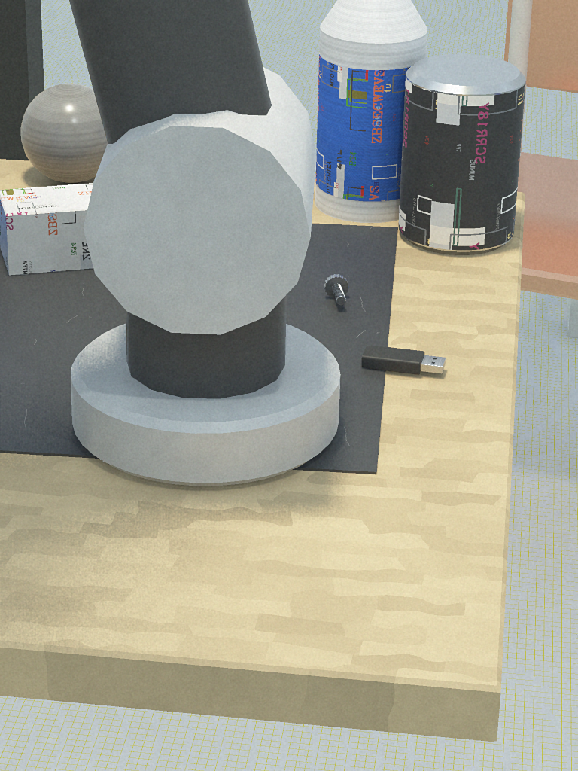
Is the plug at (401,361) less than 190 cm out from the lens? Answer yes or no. Yes
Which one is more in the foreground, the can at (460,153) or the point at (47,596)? the point at (47,596)
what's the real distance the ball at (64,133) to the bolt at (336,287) Looks like 24.8 cm.
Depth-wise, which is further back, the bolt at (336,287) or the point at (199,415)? The bolt at (336,287) is the more distant one.
